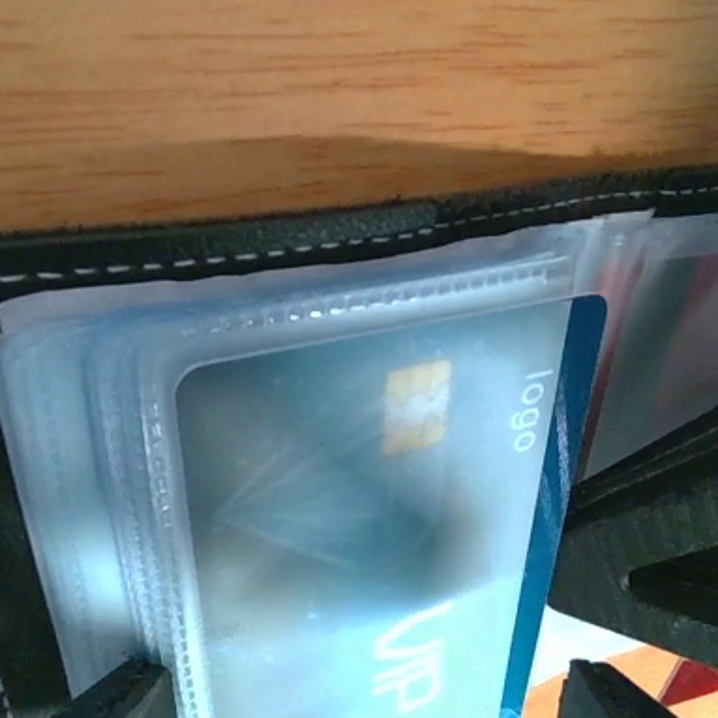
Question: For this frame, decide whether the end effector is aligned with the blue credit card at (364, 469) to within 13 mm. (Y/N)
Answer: N

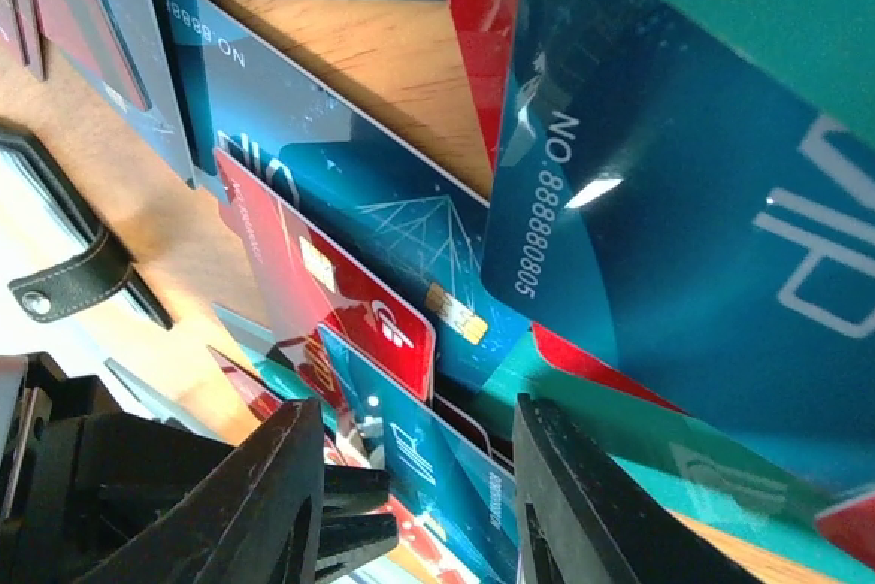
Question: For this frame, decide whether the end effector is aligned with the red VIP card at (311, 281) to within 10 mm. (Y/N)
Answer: N

